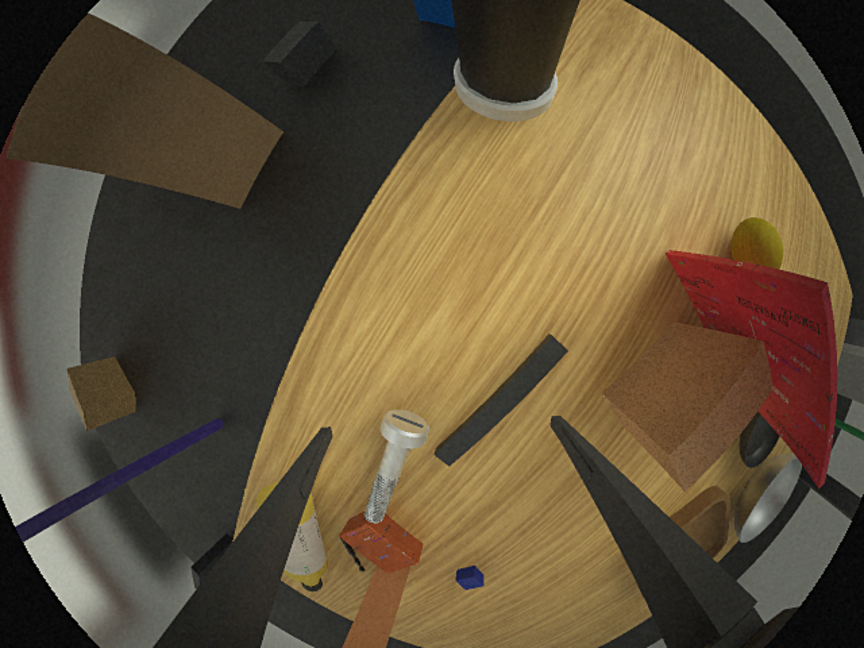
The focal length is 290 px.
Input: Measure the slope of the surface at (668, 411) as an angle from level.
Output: About 90 deg
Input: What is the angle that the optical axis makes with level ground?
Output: About 79 deg
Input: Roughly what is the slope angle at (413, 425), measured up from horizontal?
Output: About 89 deg
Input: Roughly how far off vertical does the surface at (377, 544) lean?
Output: About 89 deg
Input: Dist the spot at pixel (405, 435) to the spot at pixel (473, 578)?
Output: About 0.217m
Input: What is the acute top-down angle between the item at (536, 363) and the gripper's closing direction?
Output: About 47 deg
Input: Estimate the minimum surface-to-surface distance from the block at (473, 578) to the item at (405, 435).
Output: About 0.126m
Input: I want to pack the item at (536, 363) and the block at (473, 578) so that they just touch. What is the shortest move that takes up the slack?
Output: About 0.164m
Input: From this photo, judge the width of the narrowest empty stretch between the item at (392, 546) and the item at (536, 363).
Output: About 0.102m
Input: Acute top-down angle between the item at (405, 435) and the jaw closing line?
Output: About 69 deg
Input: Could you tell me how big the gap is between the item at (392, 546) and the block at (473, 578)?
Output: About 0.062m
